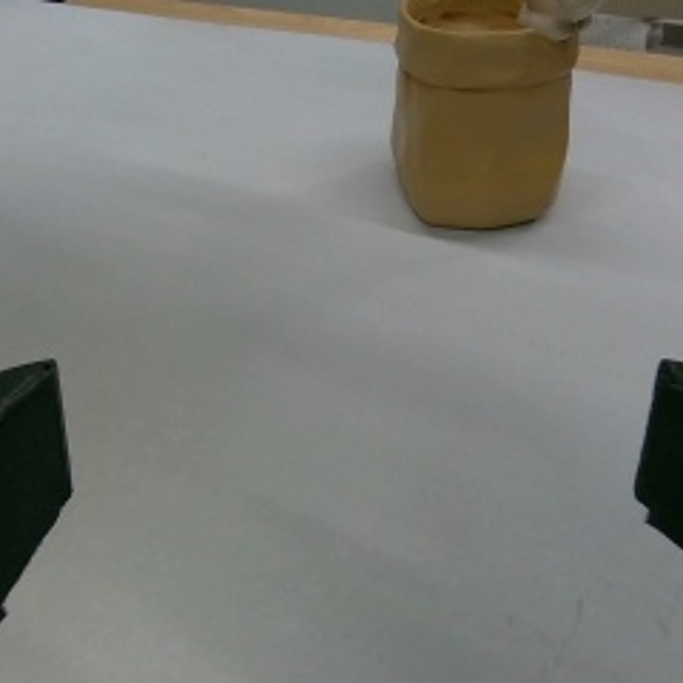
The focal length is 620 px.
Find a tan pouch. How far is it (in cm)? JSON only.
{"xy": [485, 72], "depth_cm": 21.4}
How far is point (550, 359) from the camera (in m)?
0.203
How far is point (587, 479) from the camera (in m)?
0.171
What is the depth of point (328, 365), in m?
0.211
